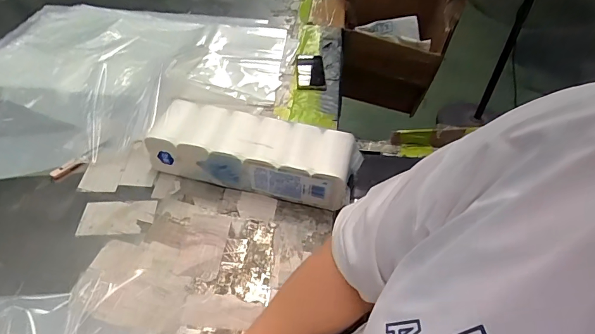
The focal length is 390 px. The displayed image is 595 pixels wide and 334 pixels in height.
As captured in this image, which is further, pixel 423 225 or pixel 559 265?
pixel 423 225

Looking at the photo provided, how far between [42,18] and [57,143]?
23.71 inches

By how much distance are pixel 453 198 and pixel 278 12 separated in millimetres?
1268

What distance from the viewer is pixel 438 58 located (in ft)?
4.657

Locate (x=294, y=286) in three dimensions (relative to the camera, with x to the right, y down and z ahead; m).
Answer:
(-0.004, 0.131, 0.428)

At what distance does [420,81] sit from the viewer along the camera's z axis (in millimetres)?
1473

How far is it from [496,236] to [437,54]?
1324 millimetres

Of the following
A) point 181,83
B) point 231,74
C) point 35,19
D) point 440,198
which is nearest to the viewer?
point 440,198

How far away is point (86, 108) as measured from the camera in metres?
0.871

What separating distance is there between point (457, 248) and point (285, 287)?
0.756 ft

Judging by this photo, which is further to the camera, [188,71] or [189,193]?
[188,71]

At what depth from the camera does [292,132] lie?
2.502ft

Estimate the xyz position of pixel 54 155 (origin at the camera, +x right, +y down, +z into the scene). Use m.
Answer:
(-0.499, -0.024, 0.804)

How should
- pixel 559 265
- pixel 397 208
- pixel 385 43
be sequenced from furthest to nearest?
pixel 385 43 > pixel 397 208 > pixel 559 265

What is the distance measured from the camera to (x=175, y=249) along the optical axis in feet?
2.186

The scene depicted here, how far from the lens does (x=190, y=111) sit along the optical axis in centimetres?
78.3

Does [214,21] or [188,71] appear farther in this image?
[214,21]

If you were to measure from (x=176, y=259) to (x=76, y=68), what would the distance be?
27.08 inches

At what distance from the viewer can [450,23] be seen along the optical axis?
1397 millimetres

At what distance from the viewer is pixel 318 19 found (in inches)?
54.32

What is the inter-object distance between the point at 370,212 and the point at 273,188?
0.370m

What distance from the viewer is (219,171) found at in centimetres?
73.6

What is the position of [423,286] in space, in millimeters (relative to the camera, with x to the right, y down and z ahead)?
(85, 81, 265)
